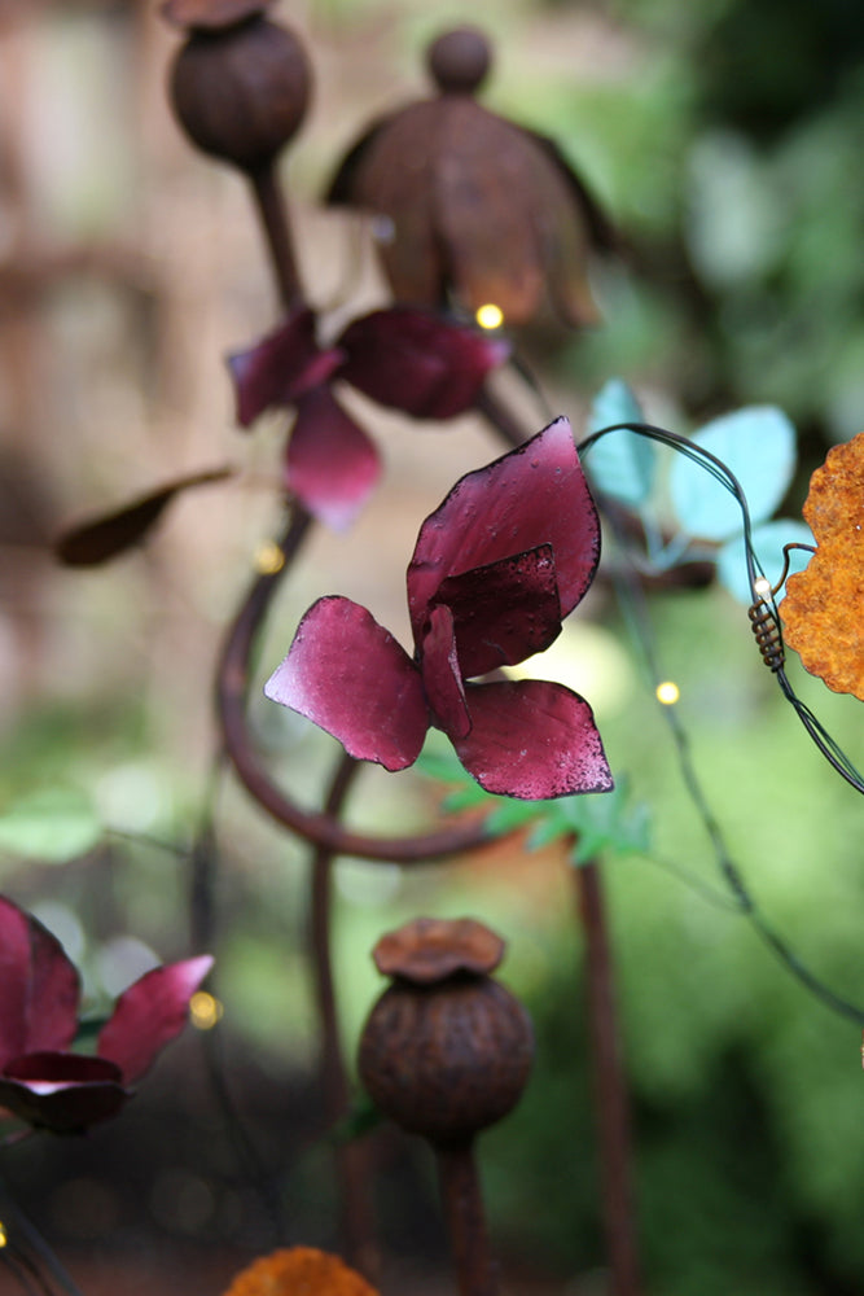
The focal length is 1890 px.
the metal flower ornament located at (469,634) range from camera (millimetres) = 380
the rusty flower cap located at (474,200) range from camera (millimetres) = 510
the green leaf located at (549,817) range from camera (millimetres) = 473
